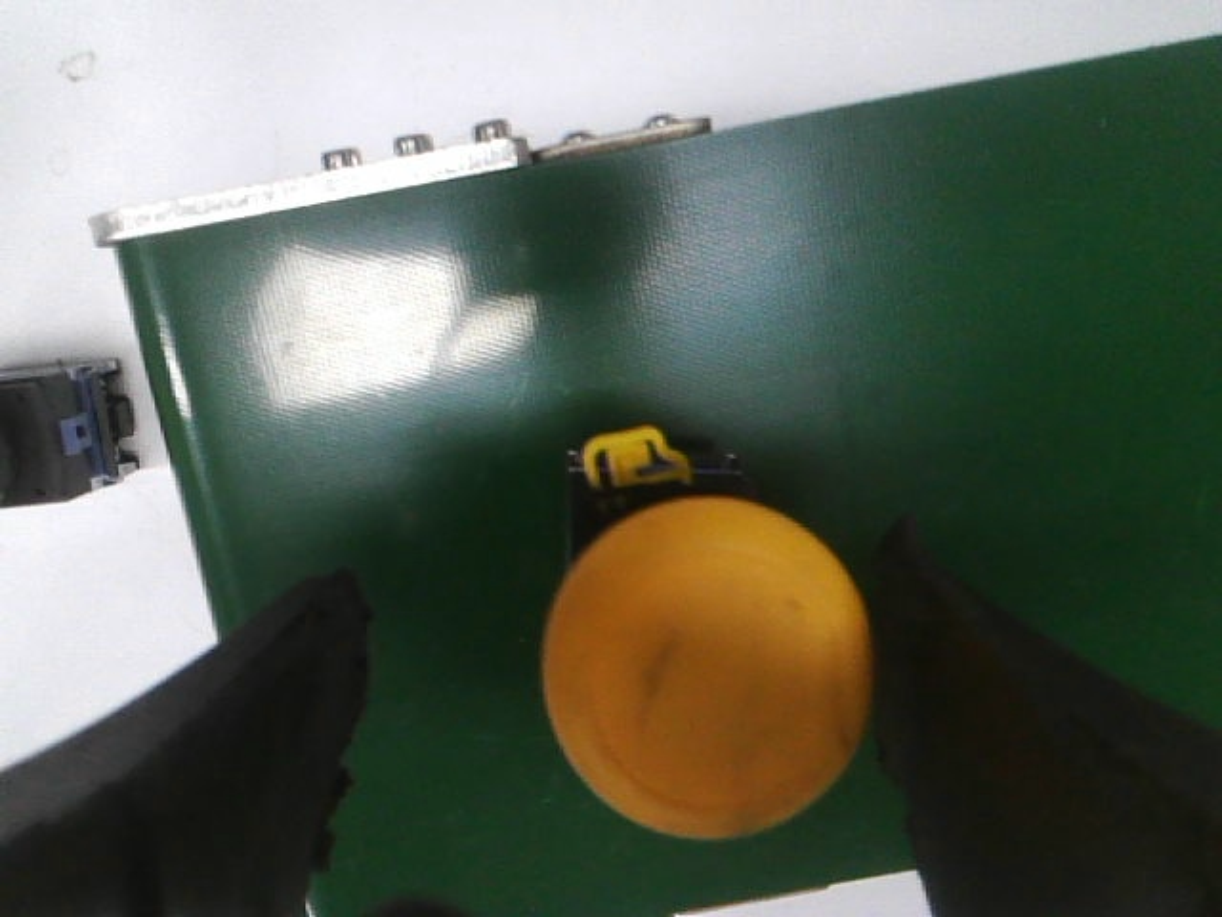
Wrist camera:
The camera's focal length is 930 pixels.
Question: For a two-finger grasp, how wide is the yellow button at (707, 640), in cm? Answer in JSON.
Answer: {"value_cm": 4.2}

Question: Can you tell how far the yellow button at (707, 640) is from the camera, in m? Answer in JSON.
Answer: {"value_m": 0.116}

